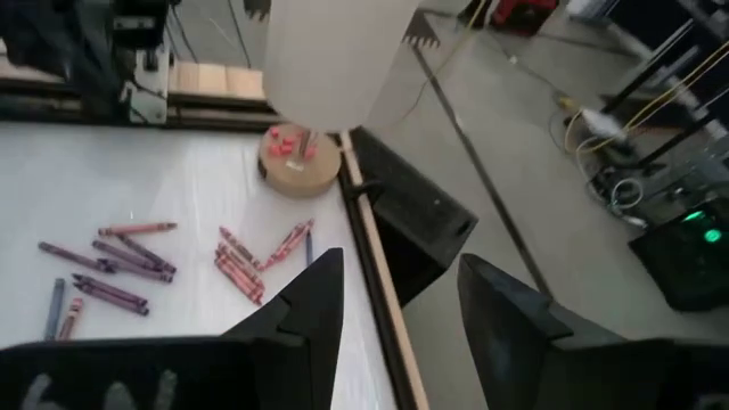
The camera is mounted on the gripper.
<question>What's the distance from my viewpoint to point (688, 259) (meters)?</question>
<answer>2.07 meters</answer>
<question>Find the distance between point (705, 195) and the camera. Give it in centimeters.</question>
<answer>224 centimeters</answer>
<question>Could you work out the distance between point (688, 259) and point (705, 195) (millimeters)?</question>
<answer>479 millimeters</answer>
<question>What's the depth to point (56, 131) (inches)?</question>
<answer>21 inches</answer>
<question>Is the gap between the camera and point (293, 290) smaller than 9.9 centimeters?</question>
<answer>Yes</answer>
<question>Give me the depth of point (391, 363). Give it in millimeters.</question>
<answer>536 millimeters</answer>
